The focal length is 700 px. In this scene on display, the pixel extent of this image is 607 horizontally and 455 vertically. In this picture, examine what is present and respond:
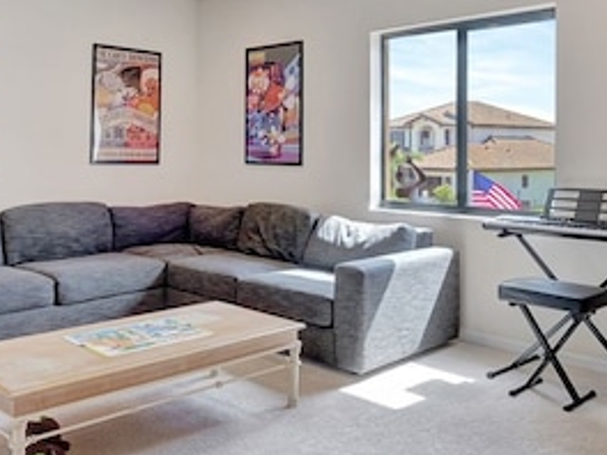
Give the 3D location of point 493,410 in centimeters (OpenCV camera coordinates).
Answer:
(90, 87, 357)

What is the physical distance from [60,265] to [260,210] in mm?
1534

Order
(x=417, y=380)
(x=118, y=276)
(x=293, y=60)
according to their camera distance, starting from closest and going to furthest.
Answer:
(x=417, y=380) < (x=118, y=276) < (x=293, y=60)

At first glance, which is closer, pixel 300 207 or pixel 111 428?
pixel 111 428

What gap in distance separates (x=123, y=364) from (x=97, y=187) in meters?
3.10

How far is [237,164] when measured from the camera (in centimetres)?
606

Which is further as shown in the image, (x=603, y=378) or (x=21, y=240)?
(x=21, y=240)

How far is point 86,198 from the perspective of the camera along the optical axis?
5.64 meters

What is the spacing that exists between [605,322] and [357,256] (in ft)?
4.91

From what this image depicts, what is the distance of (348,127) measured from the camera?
523cm

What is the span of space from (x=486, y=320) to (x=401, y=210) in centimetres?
96

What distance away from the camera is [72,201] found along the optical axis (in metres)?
5.48

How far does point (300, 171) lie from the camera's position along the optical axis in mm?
5595

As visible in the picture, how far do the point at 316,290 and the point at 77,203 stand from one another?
89.3 inches

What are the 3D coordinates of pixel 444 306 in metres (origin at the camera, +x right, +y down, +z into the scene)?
(0.87, 0.48, 4.55)

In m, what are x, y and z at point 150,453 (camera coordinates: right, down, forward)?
(-0.64, 0.93, 3.00)

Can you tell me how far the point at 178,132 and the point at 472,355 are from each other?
3253 mm

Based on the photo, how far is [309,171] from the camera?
553 cm

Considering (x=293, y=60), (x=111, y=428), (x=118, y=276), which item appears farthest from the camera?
(x=293, y=60)

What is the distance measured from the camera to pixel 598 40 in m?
3.97

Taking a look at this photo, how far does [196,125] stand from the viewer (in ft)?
21.0

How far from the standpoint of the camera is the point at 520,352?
14.6 feet
